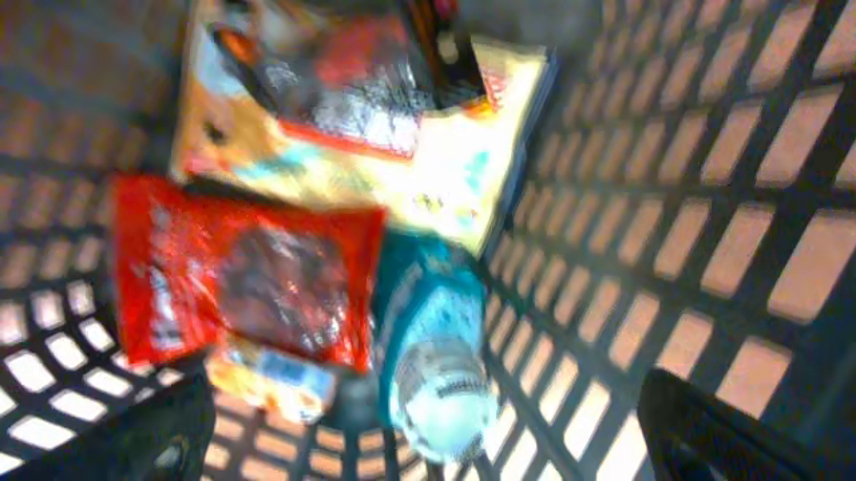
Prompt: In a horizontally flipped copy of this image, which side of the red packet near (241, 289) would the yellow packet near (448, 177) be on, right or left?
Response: left

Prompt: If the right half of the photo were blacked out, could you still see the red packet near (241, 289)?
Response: yes

